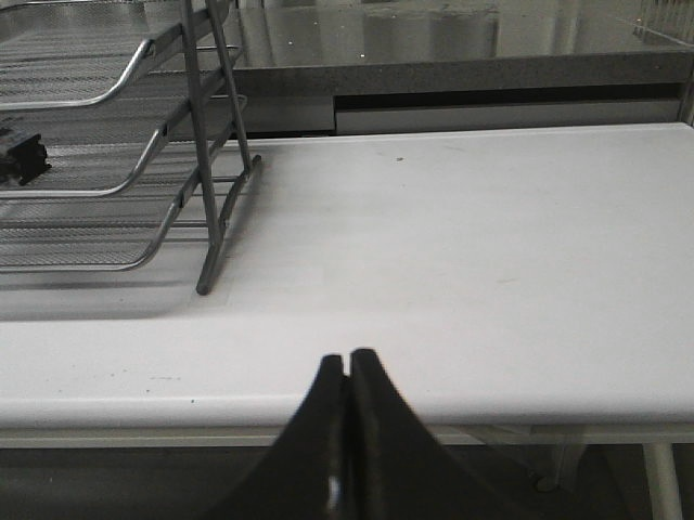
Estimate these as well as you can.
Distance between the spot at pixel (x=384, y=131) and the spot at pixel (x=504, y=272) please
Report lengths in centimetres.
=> 35.2 centimeters
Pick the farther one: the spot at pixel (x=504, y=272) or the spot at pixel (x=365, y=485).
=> The spot at pixel (x=504, y=272)
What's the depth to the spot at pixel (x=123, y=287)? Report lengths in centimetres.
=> 45.3 centimeters
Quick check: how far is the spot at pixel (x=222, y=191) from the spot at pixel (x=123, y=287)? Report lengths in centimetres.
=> 16.5 centimeters
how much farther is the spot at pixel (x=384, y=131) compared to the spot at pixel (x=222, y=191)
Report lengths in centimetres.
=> 16.1 centimeters
